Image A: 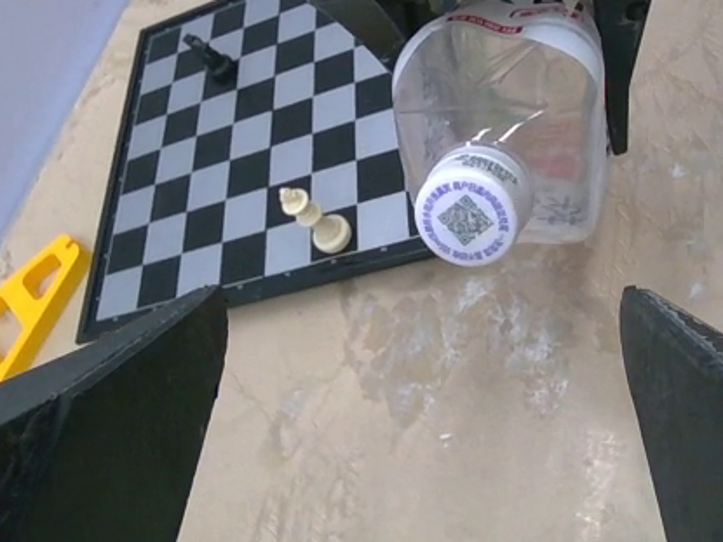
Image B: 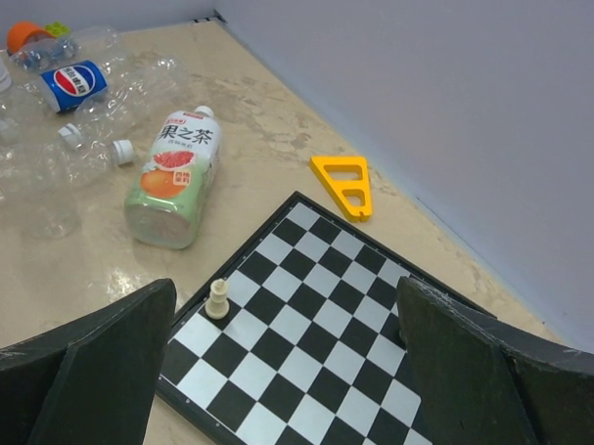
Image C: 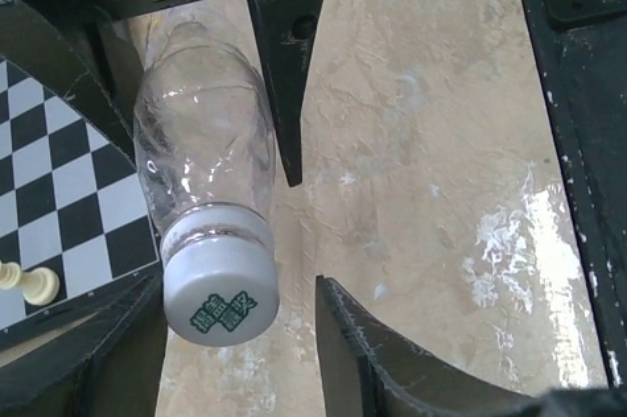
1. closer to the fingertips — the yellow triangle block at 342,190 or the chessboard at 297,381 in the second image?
chessboard
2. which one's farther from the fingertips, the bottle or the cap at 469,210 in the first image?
bottle
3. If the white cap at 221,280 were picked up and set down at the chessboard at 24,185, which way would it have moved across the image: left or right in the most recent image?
left
